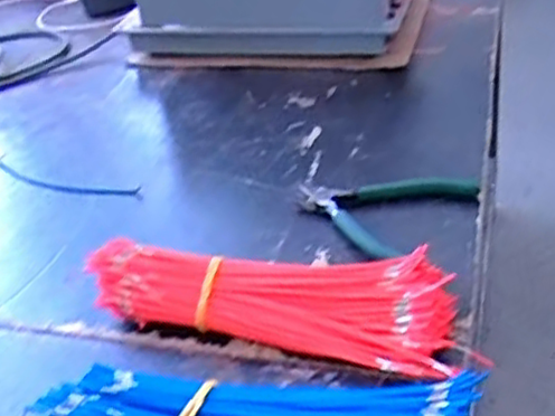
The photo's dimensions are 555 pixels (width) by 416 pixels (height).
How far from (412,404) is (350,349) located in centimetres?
5.6

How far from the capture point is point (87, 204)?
2.328ft

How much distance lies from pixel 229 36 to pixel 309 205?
34.3 cm

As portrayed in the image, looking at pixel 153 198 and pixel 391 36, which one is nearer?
pixel 153 198

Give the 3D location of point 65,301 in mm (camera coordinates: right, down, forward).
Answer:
(-159, 70, 584)

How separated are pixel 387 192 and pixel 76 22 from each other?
25.01 inches

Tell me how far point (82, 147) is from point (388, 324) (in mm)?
426

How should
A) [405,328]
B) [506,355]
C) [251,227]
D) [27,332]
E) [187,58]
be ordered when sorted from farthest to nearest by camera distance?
[506,355] → [187,58] → [251,227] → [27,332] → [405,328]

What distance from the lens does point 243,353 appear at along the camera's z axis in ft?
1.69

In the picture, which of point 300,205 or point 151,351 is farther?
point 300,205

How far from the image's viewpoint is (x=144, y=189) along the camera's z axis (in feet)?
2.33

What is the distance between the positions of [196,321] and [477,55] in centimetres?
52.5

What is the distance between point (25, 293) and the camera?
0.62 meters

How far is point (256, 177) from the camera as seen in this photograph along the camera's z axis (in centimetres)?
69.7

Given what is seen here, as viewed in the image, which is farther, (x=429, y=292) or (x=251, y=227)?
(x=251, y=227)

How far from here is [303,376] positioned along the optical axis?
0.49m

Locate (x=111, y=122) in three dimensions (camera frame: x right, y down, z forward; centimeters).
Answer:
(-17.9, -9.3, 82.9)

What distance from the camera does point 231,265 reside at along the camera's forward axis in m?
0.54

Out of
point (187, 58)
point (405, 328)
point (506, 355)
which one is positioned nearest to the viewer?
point (405, 328)

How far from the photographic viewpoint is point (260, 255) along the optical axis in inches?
23.88

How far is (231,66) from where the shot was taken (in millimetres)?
918

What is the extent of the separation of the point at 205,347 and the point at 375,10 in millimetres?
458

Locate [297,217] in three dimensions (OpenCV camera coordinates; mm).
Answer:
(16, 8, 631)
